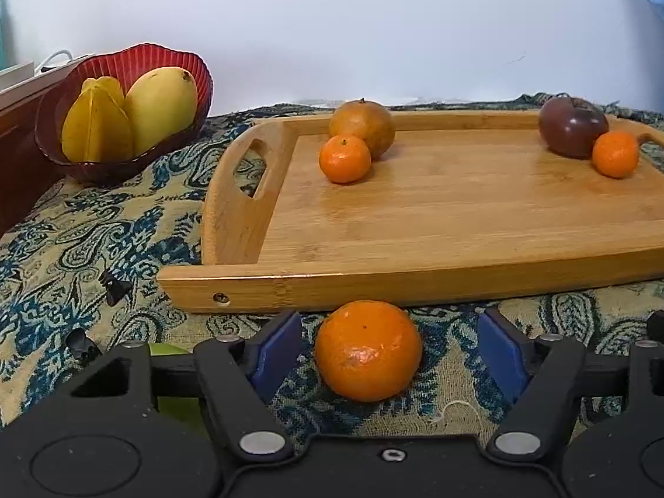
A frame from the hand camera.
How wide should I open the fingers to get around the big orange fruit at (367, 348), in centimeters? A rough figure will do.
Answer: 4
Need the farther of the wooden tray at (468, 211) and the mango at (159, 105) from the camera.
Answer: mango
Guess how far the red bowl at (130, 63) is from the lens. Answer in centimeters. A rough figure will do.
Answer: 46
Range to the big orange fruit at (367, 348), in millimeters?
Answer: 152
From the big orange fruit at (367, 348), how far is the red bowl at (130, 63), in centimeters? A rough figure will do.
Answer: 51
